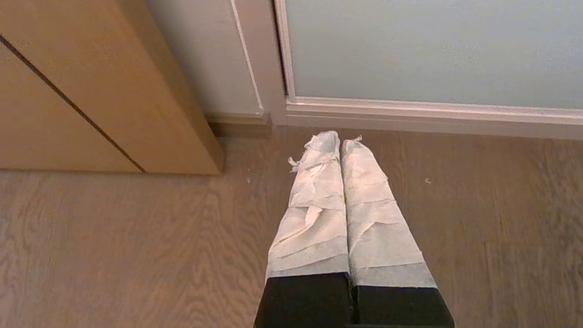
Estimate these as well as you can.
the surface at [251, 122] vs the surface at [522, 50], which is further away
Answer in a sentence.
Between the surface at [251, 122] and the surface at [522, 50], the greater distance from the camera belongs to the surface at [251, 122].

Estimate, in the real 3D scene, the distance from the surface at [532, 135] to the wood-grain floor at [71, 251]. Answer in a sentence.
The actual distance between the surface at [532, 135] and the wood-grain floor at [71, 251] is close to 96.7 cm.

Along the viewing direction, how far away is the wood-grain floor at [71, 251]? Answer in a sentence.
Measured from the camera, the wood-grain floor at [71, 251] is 75.0 cm away.

